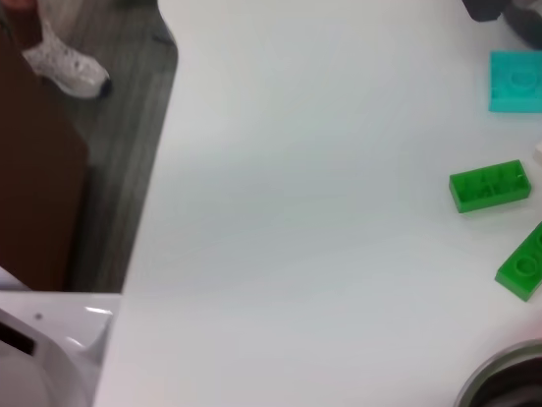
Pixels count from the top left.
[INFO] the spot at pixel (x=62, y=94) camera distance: 135.6 cm
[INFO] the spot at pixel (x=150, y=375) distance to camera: 26.4 cm
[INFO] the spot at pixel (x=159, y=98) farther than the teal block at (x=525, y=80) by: 100.3 cm
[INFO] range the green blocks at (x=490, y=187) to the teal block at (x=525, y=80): 6.3 cm
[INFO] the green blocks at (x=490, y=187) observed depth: 26.7 cm
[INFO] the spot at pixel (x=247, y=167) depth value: 30.7 cm
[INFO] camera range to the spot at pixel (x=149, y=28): 139.6 cm
